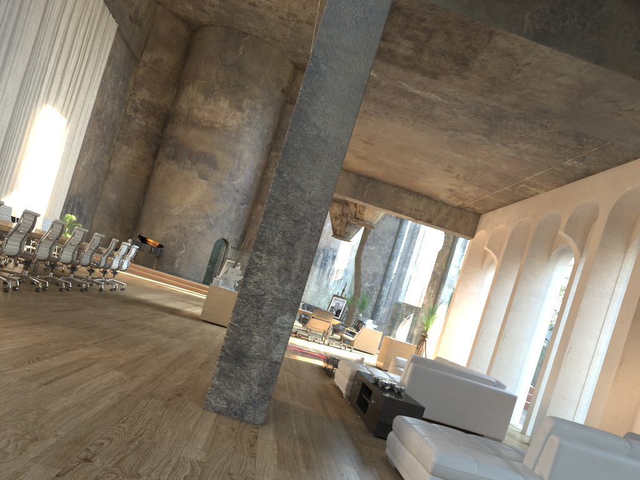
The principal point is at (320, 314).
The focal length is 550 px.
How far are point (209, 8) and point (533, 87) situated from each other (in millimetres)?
22413

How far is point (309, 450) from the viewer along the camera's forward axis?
3679mm

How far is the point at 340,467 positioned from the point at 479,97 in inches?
195

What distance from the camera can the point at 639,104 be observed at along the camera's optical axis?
14.5ft

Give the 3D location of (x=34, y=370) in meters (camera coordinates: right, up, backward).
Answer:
(-1.85, -0.37, -3.56)

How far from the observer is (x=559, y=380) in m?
7.14

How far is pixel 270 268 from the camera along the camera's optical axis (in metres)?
3.92

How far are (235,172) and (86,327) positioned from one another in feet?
66.4

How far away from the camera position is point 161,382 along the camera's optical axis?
14.3 feet

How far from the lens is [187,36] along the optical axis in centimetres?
2559

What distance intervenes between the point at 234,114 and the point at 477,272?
16.5 metres

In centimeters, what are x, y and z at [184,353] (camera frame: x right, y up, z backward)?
(-150, -44, -611)

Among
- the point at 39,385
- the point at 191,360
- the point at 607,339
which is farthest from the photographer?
the point at 607,339

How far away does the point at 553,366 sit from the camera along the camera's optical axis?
7.31 m

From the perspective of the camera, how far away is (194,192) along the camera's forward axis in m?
24.4

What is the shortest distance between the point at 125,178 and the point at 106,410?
2385cm

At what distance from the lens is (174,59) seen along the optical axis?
995 inches

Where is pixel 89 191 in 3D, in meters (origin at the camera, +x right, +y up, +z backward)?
(-9.61, 5.11, -22.85)

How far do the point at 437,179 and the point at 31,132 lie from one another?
42.3ft

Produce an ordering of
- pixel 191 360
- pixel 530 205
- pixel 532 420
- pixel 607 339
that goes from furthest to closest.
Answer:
pixel 530 205 > pixel 532 420 > pixel 607 339 > pixel 191 360

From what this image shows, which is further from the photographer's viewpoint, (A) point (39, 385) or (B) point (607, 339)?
(B) point (607, 339)

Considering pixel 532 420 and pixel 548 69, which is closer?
pixel 548 69

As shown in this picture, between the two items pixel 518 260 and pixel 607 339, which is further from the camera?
pixel 518 260
